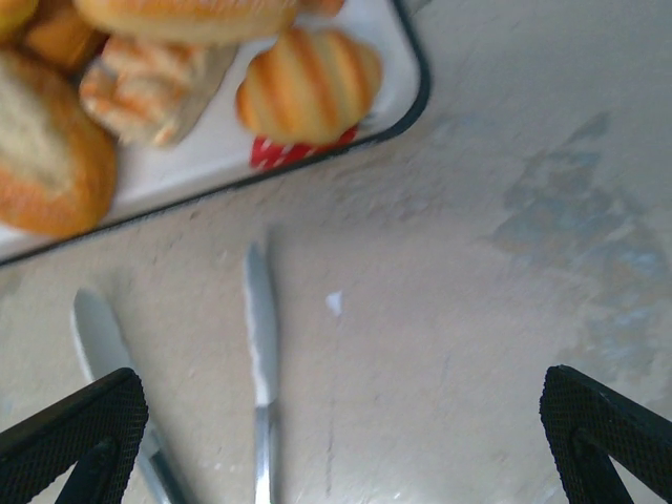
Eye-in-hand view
Looking through the camera, the tray seen at (221, 158) is about 269 millimetres away.
Laterally, the tray seen at (221, 158) lies away from the gripper tips by 80 millimetres to the left.
